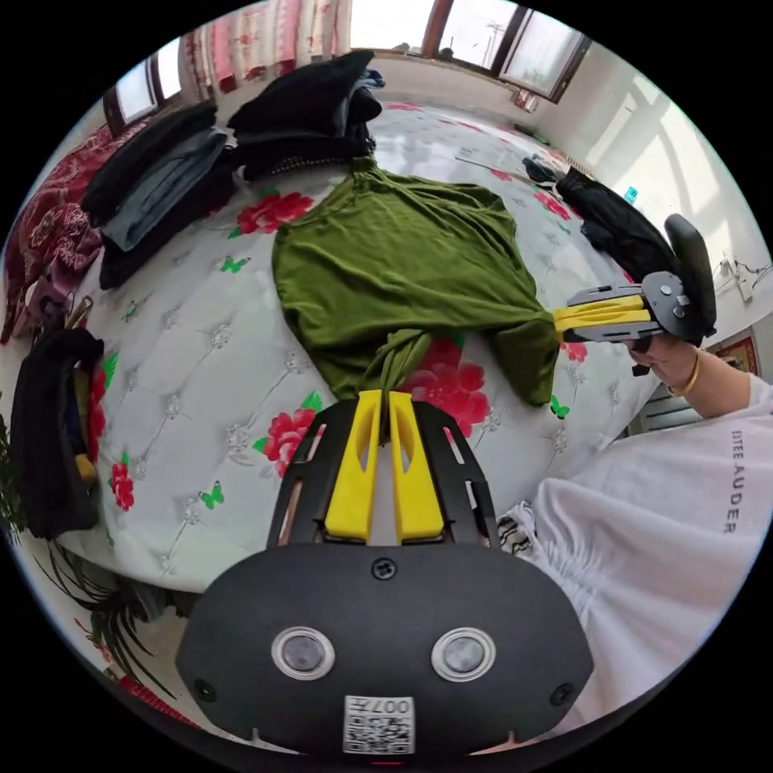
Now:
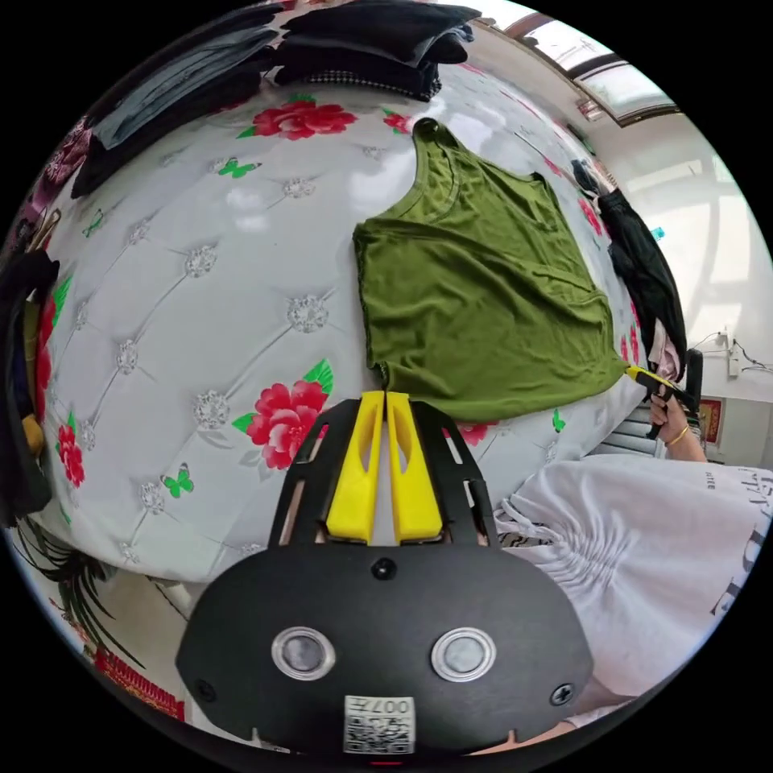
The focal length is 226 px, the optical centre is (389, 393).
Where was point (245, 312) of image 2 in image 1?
[255, 366]
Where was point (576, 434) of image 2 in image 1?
[588, 418]
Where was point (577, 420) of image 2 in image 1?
[584, 402]
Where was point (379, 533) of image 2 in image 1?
[378, 533]
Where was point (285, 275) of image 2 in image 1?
[280, 337]
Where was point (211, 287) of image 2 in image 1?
[231, 353]
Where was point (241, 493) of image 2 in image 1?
[261, 502]
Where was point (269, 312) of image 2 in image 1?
[272, 364]
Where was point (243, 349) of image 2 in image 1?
[257, 392]
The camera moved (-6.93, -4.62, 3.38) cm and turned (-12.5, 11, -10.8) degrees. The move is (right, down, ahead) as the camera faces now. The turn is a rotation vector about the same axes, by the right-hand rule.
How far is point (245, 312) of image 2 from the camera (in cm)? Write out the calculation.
In image 1: (255, 366)
Lens distortion: too large to triangulate
Depth by eye ~ 16.6 cm
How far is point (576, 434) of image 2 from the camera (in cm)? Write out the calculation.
In image 1: (588, 418)
Lens distortion: too large to triangulate
Depth by eye ~ 30.7 cm
